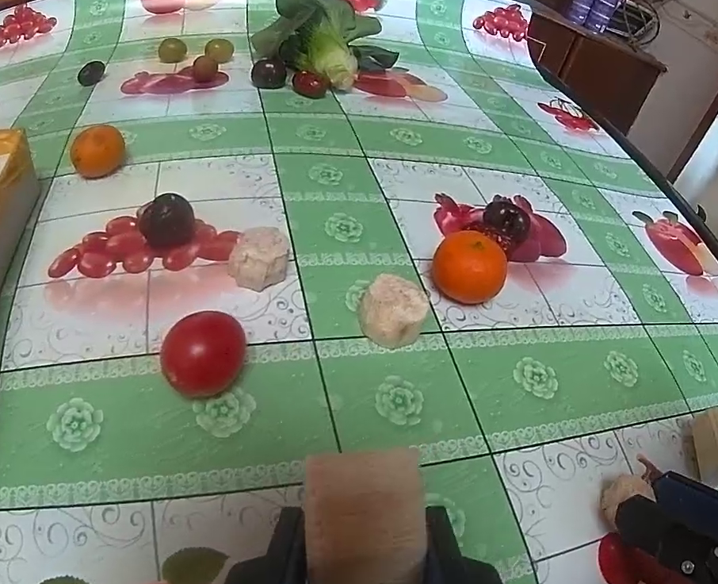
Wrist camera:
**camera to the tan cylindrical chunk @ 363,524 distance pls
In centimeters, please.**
9.3 cm

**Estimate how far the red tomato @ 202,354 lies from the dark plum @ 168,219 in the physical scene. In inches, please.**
3.2 in

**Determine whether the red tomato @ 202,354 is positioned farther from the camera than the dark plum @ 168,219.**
no

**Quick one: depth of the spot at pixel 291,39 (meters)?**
0.362 m

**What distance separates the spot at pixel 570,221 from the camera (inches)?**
12.1 in

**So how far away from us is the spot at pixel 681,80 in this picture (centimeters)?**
125.2 cm

